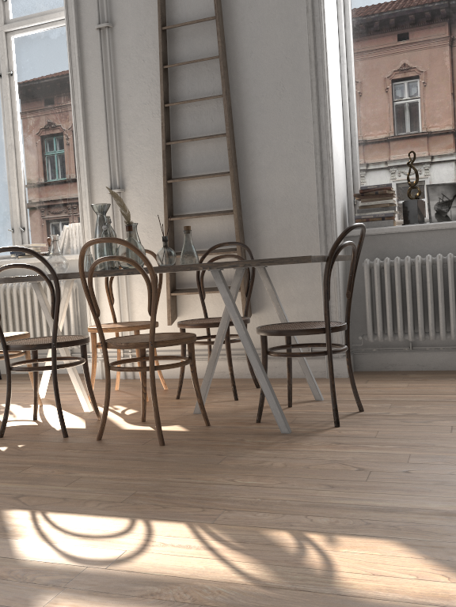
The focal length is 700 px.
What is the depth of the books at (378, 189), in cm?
469.2
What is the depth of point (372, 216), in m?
4.68
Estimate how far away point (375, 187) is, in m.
4.69
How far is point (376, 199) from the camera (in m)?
4.68
